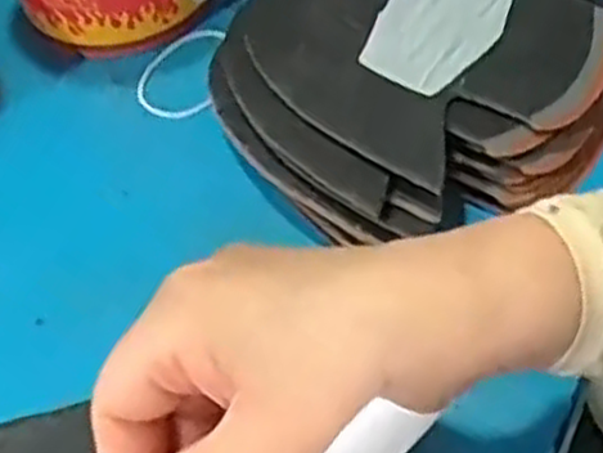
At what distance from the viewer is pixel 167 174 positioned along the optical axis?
0.449m

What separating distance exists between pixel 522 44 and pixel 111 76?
8.08 inches

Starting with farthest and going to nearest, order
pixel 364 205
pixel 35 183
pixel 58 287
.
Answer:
pixel 35 183, pixel 58 287, pixel 364 205

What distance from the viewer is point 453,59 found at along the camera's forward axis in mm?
413

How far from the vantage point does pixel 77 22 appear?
490mm

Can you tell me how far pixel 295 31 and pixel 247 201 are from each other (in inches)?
3.31

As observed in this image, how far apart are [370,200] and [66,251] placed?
137 millimetres

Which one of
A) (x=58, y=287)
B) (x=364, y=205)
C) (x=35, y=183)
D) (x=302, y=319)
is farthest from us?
(x=35, y=183)

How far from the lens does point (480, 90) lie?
15.88 inches

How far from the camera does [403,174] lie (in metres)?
0.374

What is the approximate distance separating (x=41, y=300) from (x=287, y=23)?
6.39 inches

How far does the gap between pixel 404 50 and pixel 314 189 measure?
0.256 feet

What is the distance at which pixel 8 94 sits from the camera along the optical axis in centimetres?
50.5

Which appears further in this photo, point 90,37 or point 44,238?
point 90,37

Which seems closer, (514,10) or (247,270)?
(247,270)

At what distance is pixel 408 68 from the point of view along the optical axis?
415mm

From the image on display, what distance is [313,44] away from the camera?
443mm

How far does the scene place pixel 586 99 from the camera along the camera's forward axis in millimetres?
405

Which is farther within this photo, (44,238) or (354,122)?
(44,238)

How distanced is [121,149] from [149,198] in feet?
0.118

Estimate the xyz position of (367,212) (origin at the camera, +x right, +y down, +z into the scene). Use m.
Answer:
(0.026, -0.005, 0.380)

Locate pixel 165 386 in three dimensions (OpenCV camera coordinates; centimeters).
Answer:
(-3.5, 4.2, 27.1)

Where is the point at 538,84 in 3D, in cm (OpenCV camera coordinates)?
(10.0, -6.0, 40.5)
